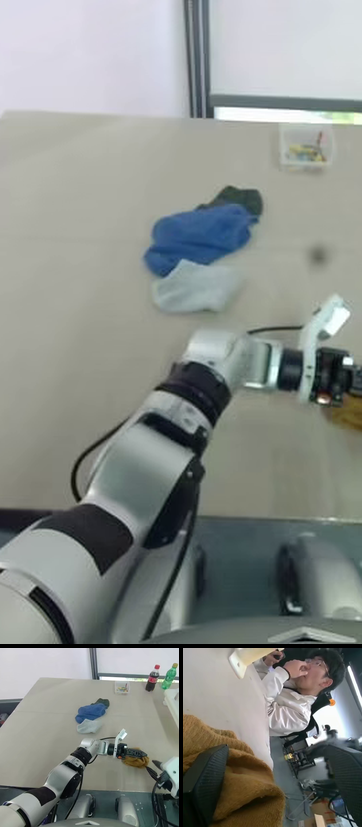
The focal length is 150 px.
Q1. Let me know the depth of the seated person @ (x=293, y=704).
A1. 0.786m

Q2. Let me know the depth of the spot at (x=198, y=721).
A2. 0.090m

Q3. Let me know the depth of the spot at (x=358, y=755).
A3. 0.076m

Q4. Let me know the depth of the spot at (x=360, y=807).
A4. 0.068m

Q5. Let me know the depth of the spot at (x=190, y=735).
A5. 0.083m

